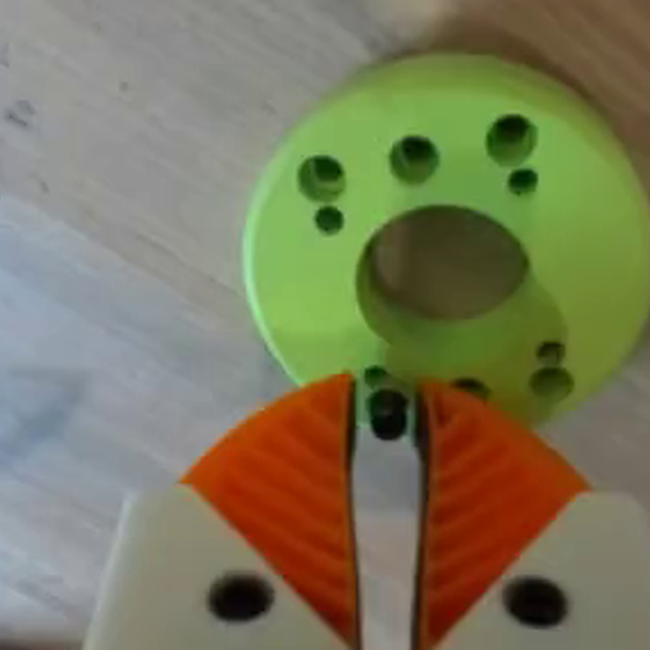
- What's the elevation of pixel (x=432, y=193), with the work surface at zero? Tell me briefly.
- It's 2.5 cm up.
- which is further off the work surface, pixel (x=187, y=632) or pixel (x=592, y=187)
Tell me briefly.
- It's pixel (x=187, y=632).
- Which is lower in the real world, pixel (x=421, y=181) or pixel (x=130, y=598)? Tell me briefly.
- It's pixel (x=421, y=181).
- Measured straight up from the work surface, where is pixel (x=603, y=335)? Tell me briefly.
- It's 1.8 cm up.
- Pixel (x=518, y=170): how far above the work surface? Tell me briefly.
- It's 1.9 cm up.
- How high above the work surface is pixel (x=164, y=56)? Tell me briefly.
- Its height is 0.0 cm.
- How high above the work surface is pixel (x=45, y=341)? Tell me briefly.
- Its height is 0.0 cm.
